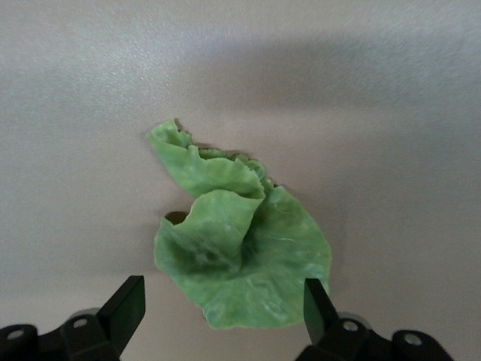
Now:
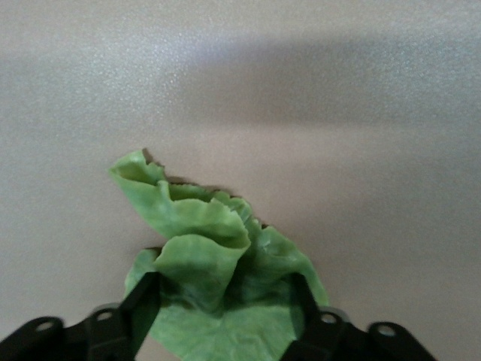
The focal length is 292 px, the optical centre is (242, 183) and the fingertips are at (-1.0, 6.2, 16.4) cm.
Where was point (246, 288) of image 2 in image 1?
[259, 238]
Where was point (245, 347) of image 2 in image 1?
[258, 290]
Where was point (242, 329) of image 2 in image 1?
[256, 274]
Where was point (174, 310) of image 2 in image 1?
[199, 261]
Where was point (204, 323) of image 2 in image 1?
[225, 269]
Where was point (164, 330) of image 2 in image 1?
[191, 278]
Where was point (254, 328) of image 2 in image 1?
[266, 274]
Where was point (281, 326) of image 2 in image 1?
[290, 271]
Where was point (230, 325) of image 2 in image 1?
[246, 270]
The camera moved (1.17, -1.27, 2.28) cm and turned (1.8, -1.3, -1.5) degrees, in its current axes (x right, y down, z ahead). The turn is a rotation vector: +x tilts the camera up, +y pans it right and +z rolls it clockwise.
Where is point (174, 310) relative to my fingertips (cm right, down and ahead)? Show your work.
Match in image 1: (199, 261)
Lens distortion: small
Without the rotation = (199, 261) rotated by (-1.8, 1.3, 1.5) degrees = (203, 270)
Shift in y = 270 − 310 = -40 px
Pixels from centre = 270 − 183 = 87 px
Depth = (focal length × move down − pixels from centre × move ahead) ÷ shift = (292 × (-1.27) − 87 × 2.28) ÷ (-40) = (-370.84 − 198.36) ÷ (-40) = -569.2 ÷ (-40) = 14.2 cm
Right of the camera = (x − centre x) × depth ÷ focal length = (174 − 242) × 14.2 ÷ 292 = -3.3 cm
Down from the camera = (y − centre y) × depth ÷ focal length = (310 − 183) × 14.2 ÷ 292 = 6.2 cm
From the fingertips = (right, down, depth) − fingertips = (-3.3, 6.2, 14.2) − (-1.0, 6.2, 16.4) = (-2.3, 0.0, -2.2) cm
Between the fingers? maybe
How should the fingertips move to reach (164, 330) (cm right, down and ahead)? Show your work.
Match in image 1: (191, 278)
Lens distortion: small
Without the rotation = (191, 278) rotated by (-1.8, 1.3, 1.5) degrees = (195, 287)
Shift in y = 287 − 330 = -43 px
Pixels from centre = 287 − 183 = 104 px
Depth = (focal length × move down − pixels from centre × move ahead) ÷ shift = (292 × (-1.27) − 104 × 2.28) ÷ (-43) = (-370.84 − 237.12) ÷ (-43) = -607.96 ÷ (-43) = 14.1 cm
Right of the camera = (x − centre x) × depth ÷ focal length = (164 − 242) × 14.1 ÷ 292 = -3.8 cm
Down from the camera = (y − centre y) × depth ÷ focal length = (330 − 183) × 14.1 ÷ 292 = 7.1 cm
From the fingertips = (right, down, depth) − fingertips = (-3.8, 7.1, 14.1) − (-1.0, 6.2, 16.4) = (-2.8, 0.9, -2.3) cm
Between the fingers? maybe
